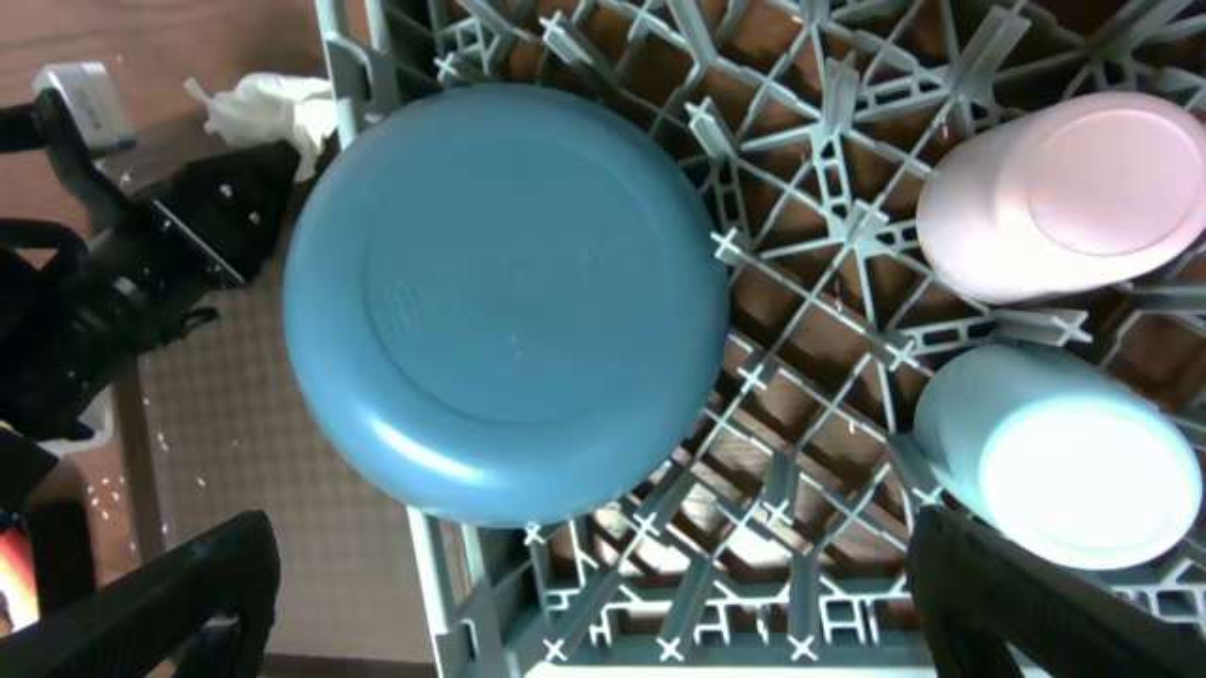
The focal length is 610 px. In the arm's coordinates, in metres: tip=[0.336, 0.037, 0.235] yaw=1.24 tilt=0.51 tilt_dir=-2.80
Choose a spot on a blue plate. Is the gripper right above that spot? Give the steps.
Blue plate: at (509, 290)
Going straight down, the gripper lands at: (748, 391)
Offset right in the image ~ -0.082 m
Offset up in the image ~ 0.047 m
Image right, in the arm's axes = (cos(yaw), sin(yaw)) = (cos(1.24), sin(1.24)) = (0.325, 0.946)
Image up, in the arm's axes = (-sin(yaw), cos(yaw)) = (-0.946, 0.325)
Move = offset right * image right + offset up * image up = -0.082 * (0.325, 0.946) + 0.047 * (-0.946, 0.325) = (-0.071, -0.062) m
New position = tip + move = (0.336, 0.037) + (-0.071, -0.062) = (0.265, -0.025) m
Distance to move = sqrt((-0.071)**2 + (-0.062)**2) = 0.094 m
Lined up (within 0.02 m)? 0.094 >= 0.02, so no
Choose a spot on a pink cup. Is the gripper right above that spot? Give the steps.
Pink cup: at (1061, 206)
Going straight down, the gripper lands at: (748, 391)
Offset right in the image ~ 0.103 m
Offset up in the image ~ 0.072 m
Image right, in the arm's axes = (cos(yaw), sin(yaw)) = (cos(1.24), sin(1.24)) = (0.325, 0.946)
Image up, in the arm's axes = (-sin(yaw), cos(yaw)) = (-0.946, 0.325)
Move = offset right * image right + offset up * image up = 0.103 * (0.325, 0.946) + 0.072 * (-0.946, 0.325) = (-0.035, 0.121) m
New position = tip + move = (0.336, 0.037) + (-0.035, 0.121) = (0.301, 0.158) m
Distance to move = sqrt((-0.035)**2 + 0.121**2) = 0.126 m
Lined up (within 0.02 m)? 0.126 >= 0.02, so no
